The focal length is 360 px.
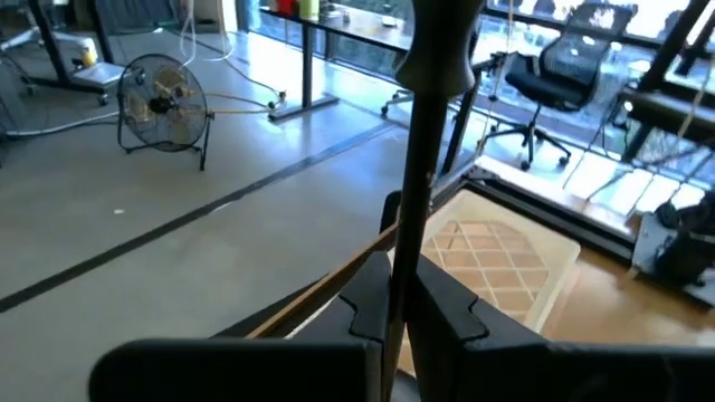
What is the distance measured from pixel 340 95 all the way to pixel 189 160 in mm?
1663

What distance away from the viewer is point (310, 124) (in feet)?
9.303

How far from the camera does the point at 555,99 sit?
2569 mm

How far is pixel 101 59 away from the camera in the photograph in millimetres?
2966

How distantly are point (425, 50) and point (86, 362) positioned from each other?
5.120 feet

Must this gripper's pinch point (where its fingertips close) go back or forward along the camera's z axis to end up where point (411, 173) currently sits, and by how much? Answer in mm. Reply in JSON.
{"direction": "back", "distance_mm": 36}

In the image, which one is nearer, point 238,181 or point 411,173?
point 411,173

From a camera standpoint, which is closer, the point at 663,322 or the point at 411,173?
the point at 411,173

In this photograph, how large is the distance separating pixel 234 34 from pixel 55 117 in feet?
9.073

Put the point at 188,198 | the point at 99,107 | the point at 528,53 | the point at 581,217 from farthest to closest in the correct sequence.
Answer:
the point at 528,53 > the point at 99,107 > the point at 188,198 > the point at 581,217

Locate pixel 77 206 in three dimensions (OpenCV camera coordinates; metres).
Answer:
(-1.411, 0.007, 1.783)

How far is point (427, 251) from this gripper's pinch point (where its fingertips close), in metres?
0.252

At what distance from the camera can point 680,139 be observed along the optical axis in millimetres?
844

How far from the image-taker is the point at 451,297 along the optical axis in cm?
7.4

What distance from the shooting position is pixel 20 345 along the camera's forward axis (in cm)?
121.0

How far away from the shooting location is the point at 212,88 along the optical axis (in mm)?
3155

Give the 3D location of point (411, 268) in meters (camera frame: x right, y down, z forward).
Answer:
(0.012, 0.015, 0.088)

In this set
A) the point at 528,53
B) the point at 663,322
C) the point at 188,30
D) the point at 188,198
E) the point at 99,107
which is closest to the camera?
the point at 663,322

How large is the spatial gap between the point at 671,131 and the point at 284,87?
3.057 m

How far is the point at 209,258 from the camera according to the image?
161.7cm

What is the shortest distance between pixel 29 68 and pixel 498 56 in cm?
335.6

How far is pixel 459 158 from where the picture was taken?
253.9 centimetres

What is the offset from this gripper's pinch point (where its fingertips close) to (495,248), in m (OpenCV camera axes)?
(0.127, 0.026, 0.259)

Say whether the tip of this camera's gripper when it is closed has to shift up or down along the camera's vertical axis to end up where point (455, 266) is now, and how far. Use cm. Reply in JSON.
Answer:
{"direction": "down", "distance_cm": 3.9}

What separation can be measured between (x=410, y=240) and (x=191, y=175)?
7.446 feet

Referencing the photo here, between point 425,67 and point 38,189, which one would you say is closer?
point 425,67

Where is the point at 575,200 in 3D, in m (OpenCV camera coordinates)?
(0.432, -0.009, 0.722)
